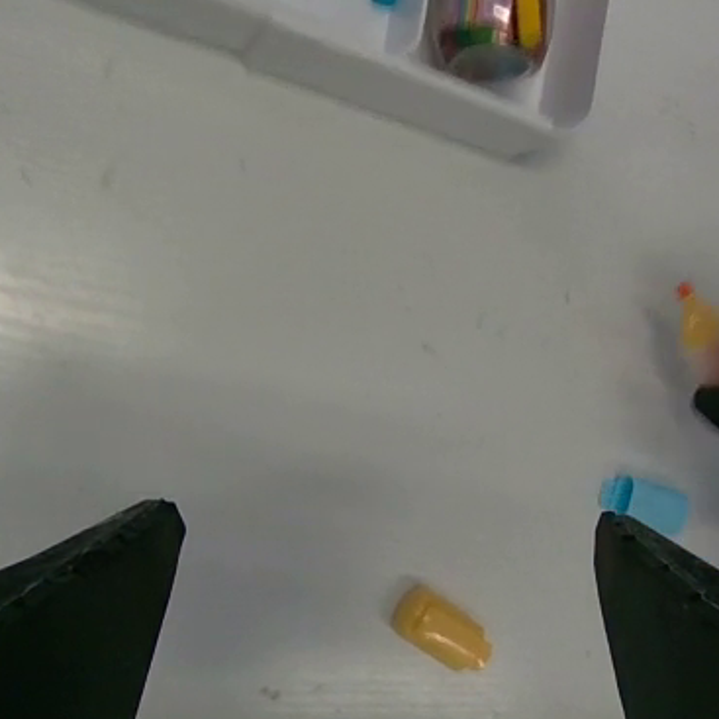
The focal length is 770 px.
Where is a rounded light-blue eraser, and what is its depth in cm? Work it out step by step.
Position in the image: (655, 504)
Edges: (603, 484), (686, 519)
Span in pixels = sqrt((686 - 603)**2 + (519 - 484)**2) = 90 px
Real span ~ 4.7 cm
Depth = focal length * real span / span in pixels = 770 * 4.7 / 90 = 40.2 cm
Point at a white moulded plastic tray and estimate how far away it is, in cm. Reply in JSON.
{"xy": [298, 20], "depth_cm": 26.3}
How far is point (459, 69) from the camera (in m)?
0.302
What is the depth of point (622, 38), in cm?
36.6
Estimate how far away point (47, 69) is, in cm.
26.5
